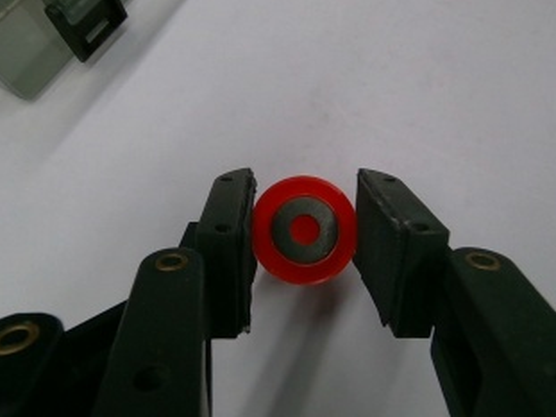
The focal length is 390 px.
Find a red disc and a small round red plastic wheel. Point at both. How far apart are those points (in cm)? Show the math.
Red disc: at (299, 187), depth ≈ 9.5 cm
Small round red plastic wheel: at (303, 213), depth ≈ 9.4 cm
Offset across the image ≈ 0.7 cm
Depth offset = 9.5 - 9.4 = 0.1 cm
Distance = √(offset across the image² + depth offset²) = √(0.7² + 0.1²) = 0.7 cm
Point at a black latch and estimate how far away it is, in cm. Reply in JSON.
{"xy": [84, 33], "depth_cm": 14.4}
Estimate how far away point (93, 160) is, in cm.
13.9
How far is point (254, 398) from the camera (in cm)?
10.9
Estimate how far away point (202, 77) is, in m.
0.15
